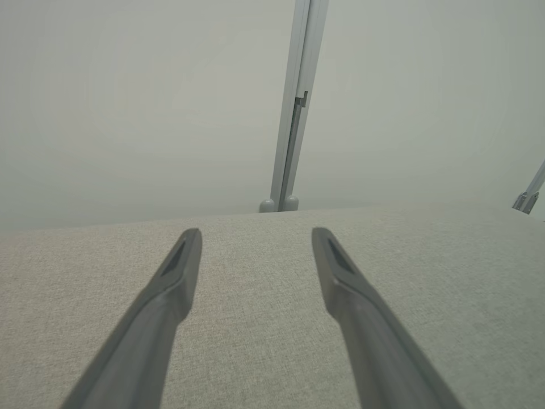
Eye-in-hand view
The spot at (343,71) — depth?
0.642 meters
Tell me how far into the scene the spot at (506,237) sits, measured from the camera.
0.421 meters
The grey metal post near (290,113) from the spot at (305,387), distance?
0.572 meters
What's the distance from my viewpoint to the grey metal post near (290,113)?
0.649 meters
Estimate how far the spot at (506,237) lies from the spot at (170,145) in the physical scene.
0.620 meters
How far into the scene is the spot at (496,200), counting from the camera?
1.031 meters
